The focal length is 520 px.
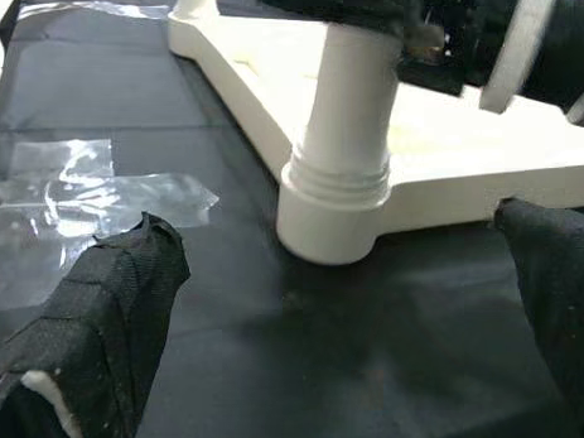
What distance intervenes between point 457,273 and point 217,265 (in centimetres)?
12.5

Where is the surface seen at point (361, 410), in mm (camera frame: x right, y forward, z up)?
(27, 196, -72)

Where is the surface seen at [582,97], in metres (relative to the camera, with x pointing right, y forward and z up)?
(0.102, 0.172, 0.043)

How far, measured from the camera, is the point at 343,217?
9.45 inches

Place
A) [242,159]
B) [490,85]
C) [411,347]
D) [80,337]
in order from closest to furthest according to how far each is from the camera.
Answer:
[80,337]
[490,85]
[411,347]
[242,159]

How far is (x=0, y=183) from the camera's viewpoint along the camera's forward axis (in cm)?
28.5

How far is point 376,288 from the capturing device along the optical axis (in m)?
0.252

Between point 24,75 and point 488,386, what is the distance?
405 millimetres

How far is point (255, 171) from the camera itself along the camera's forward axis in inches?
13.01

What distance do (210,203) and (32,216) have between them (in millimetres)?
92

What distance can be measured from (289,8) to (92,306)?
141 mm

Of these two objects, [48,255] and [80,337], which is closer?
[80,337]

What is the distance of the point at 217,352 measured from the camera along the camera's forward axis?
0.687ft

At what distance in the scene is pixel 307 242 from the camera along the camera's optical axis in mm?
253

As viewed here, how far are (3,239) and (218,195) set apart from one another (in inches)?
4.44

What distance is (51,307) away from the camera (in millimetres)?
72

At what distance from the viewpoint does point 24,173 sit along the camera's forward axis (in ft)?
0.970

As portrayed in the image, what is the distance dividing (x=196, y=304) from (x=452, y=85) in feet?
0.464

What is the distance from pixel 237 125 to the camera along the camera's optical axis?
38.4 centimetres

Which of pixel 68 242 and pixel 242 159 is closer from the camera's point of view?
pixel 68 242

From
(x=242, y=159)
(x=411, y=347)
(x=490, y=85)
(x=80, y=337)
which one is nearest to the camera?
(x=80, y=337)

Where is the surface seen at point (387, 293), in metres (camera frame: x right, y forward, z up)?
(0.047, 0.251, -0.036)

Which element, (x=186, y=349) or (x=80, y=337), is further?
(x=186, y=349)
